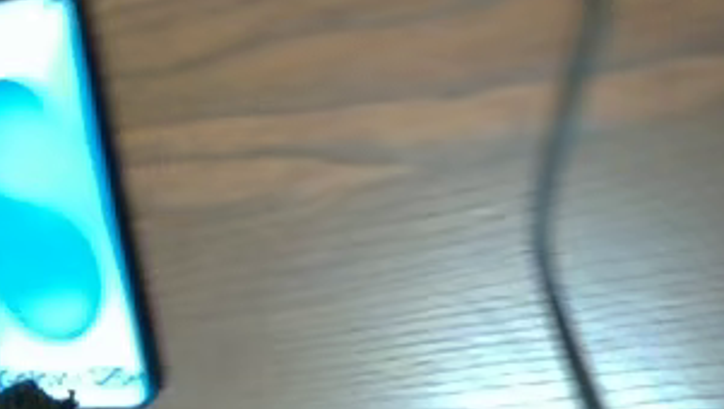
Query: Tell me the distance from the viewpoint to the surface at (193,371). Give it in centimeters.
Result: 30.5 cm
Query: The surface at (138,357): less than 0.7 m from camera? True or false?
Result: true
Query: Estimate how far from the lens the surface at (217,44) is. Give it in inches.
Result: 10.6 in
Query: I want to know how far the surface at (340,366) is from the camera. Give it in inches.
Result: 11.1 in
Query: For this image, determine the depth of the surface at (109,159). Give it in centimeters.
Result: 29.6 cm
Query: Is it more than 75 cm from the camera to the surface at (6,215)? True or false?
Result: false
